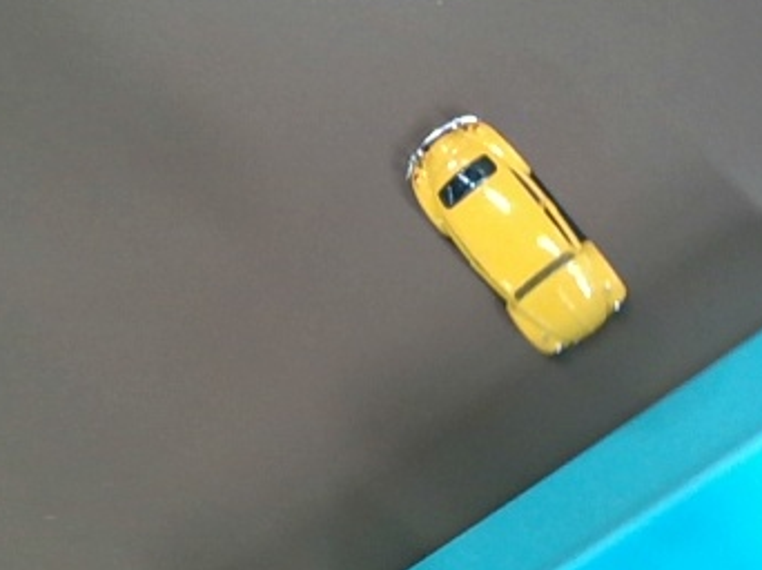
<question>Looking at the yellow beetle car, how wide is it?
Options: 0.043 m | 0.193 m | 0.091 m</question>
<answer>0.043 m</answer>
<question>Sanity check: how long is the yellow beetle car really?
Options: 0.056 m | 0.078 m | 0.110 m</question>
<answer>0.110 m</answer>
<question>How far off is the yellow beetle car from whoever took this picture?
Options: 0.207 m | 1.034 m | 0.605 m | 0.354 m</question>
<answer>0.354 m</answer>
